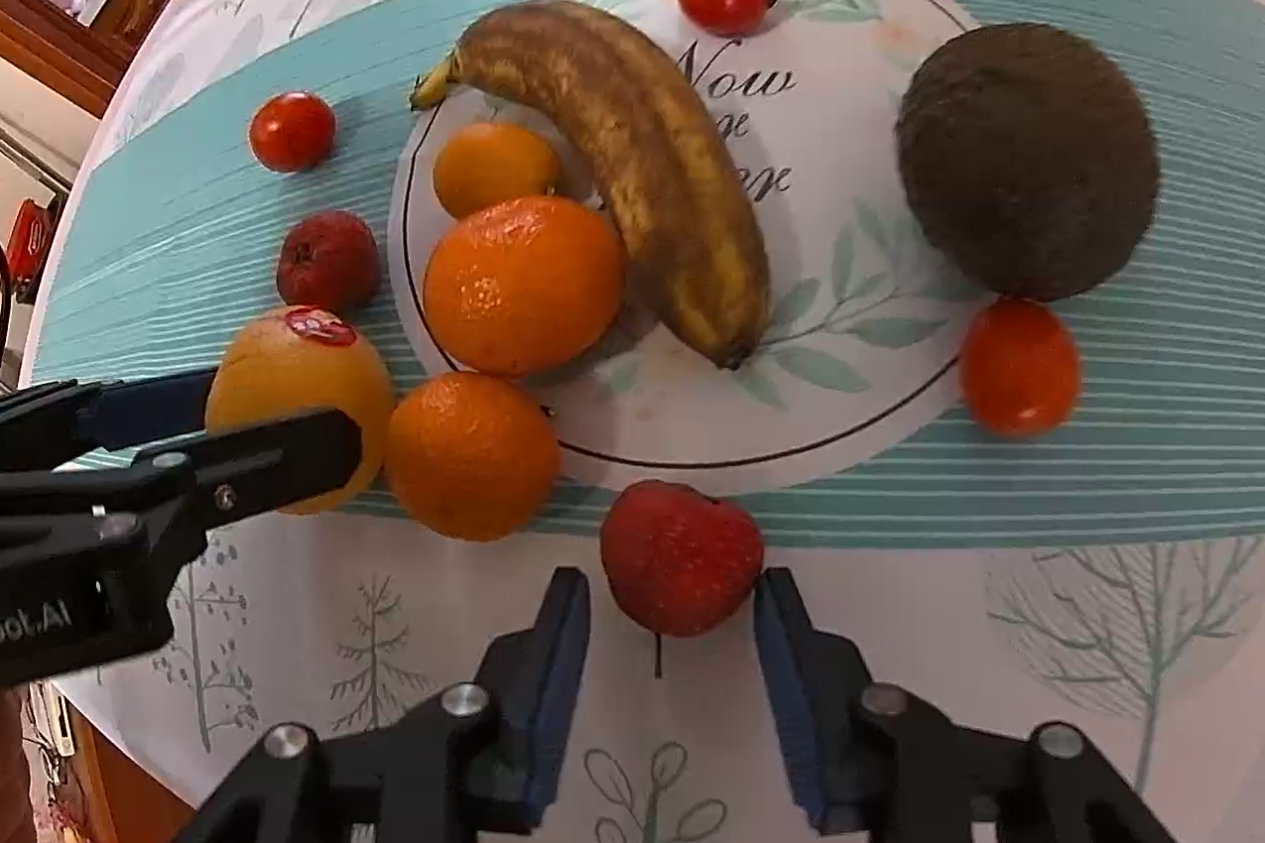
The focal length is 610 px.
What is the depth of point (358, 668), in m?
0.152
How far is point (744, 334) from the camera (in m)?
0.126
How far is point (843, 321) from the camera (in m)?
0.140
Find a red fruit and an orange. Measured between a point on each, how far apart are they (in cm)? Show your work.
Red fruit: at (682, 556), depth ≈ 11.0 cm
Orange: at (472, 448), depth ≈ 12.0 cm
Offset across the image ≈ 4.7 cm
Depth offset = 12.0 - 11.0 = 1.0 cm
Distance = √(offset across the image² + depth offset²) = √(4.7² + 1.0²) = 4.8 cm
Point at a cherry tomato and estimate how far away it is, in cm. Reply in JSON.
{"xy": [1018, 355], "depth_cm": 10.9}
